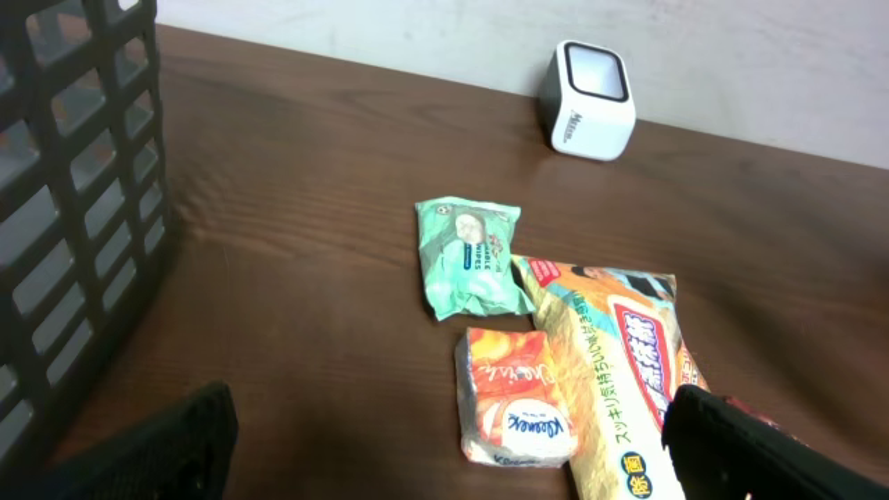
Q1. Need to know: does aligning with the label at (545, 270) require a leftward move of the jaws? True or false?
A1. false

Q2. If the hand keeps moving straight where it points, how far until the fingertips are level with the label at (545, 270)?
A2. ~20.5 cm

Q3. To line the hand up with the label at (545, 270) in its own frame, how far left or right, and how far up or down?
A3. right by 6.8 cm and down by 7.8 cm

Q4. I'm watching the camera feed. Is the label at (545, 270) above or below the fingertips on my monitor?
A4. above

